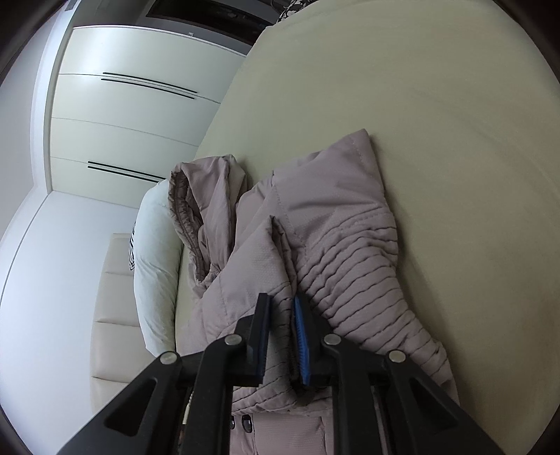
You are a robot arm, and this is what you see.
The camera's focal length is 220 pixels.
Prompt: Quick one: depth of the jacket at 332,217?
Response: approximately 12 cm

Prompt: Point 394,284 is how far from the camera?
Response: approximately 9 cm

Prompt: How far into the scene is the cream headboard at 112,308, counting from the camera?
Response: approximately 115 cm

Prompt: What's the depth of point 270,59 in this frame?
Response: approximately 42 cm

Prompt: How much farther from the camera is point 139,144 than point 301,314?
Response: approximately 144 cm

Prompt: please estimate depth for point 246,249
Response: approximately 14 cm

